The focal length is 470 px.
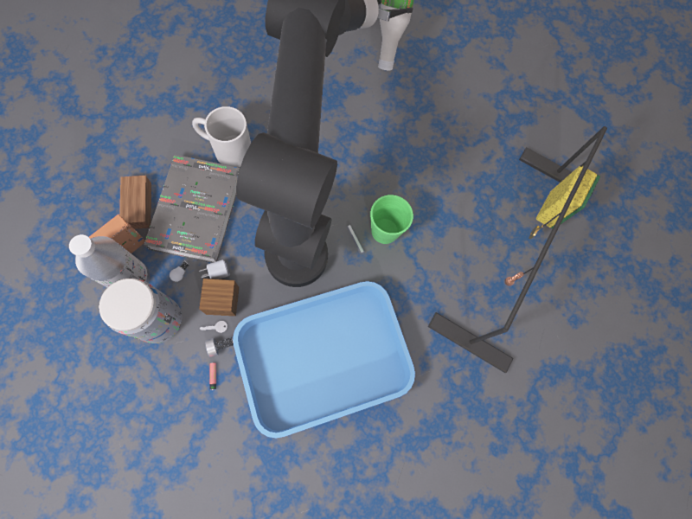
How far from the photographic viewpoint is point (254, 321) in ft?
2.673

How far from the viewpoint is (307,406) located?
80.9 cm

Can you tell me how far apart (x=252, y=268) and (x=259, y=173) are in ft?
1.200

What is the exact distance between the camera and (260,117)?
96.6cm

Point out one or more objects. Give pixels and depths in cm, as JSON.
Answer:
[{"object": "bolt", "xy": [217, 345], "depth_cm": 81.1}, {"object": "block", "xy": [136, 201], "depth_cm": 86.3}, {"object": "jar", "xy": [140, 310], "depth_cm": 69.0}, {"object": "bin", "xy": [322, 359], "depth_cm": 83.3}]

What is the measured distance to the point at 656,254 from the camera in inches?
36.87

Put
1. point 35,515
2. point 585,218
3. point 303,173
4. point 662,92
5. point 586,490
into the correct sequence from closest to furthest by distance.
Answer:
point 303,173 < point 35,515 < point 586,490 < point 585,218 < point 662,92

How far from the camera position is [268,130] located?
59.2cm

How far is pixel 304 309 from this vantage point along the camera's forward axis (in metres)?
0.856

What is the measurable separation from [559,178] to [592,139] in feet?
0.423

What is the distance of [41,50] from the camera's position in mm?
977

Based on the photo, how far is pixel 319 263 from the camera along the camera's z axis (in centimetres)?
85.0

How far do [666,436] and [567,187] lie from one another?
1.571ft

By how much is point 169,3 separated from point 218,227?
553 millimetres

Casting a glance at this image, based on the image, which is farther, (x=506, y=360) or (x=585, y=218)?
(x=585, y=218)

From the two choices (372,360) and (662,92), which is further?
(662,92)

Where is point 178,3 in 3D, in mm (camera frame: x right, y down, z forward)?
(-367, -561, 1033)

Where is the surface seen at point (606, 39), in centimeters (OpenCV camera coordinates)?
(60.0, -50.7, 108.3)
